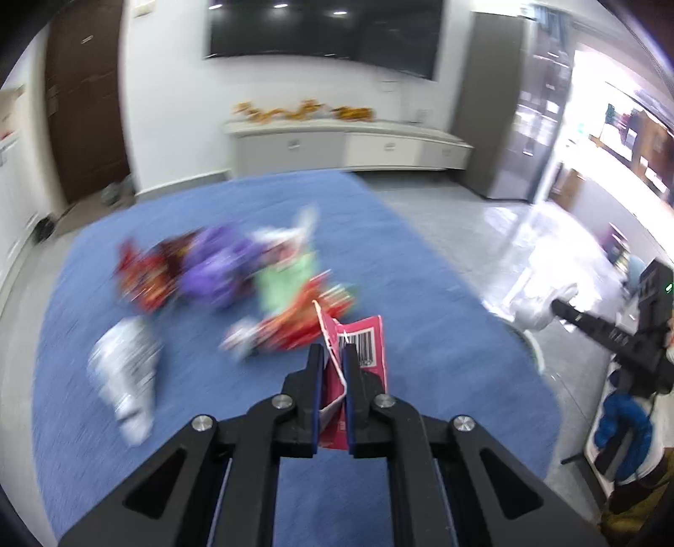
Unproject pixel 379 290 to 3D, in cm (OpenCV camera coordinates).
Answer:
(5.3, 0.8, 29.9)

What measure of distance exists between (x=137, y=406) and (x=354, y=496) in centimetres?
18.6

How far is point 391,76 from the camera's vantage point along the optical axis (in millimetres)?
1318

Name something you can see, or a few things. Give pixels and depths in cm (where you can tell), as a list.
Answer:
- white sideboard [346,145]: 132.6 cm
- pale bag [537,307]: 21.0 cm
- pink wrapper [367,349]
- blue-covered table [442,337]: 25.9 cm
- dark door [84,105]
- blue glove [640,443]

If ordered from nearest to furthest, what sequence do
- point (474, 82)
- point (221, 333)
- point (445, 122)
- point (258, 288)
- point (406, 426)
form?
point (406, 426)
point (221, 333)
point (258, 288)
point (474, 82)
point (445, 122)

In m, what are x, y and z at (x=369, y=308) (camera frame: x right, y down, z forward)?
(0.038, 0.026, 0.279)

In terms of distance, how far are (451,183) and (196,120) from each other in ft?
6.42

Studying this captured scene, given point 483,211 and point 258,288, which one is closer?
point 258,288

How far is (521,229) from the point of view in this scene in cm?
159.2

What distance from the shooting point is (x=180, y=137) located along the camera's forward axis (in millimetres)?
1090

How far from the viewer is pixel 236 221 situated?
0.37 meters

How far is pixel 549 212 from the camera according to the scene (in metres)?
2.14

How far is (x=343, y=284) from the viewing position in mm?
300

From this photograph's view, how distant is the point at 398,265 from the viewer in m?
0.33

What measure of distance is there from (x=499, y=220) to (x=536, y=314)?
180.1 centimetres

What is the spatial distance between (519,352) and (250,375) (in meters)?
0.30

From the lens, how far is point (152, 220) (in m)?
0.36

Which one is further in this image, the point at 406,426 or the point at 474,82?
the point at 474,82
